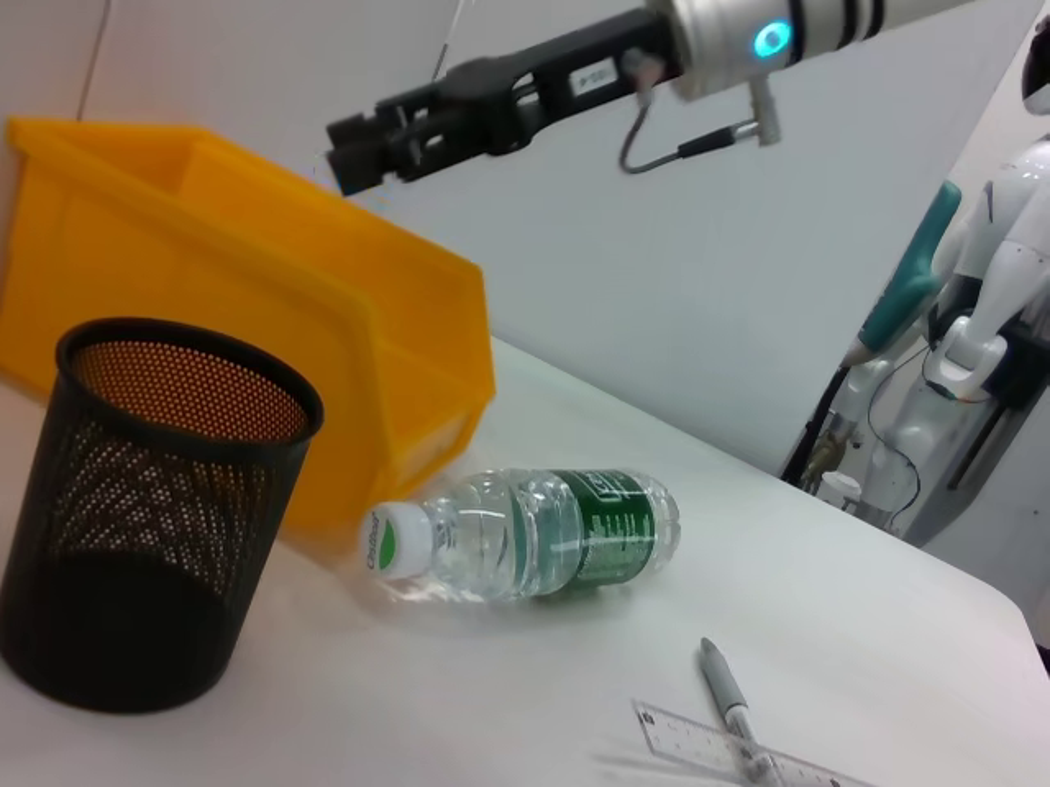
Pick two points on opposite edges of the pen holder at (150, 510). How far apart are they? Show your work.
Actual span: about 12.9 cm
Opposite edges: (112, 712), (202, 331)
Span in pixels = sqrt((202 - 112)^2 + (712 - 331)^2) = 391 px
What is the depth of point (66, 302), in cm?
45.4
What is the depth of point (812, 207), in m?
0.76
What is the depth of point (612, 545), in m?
0.48
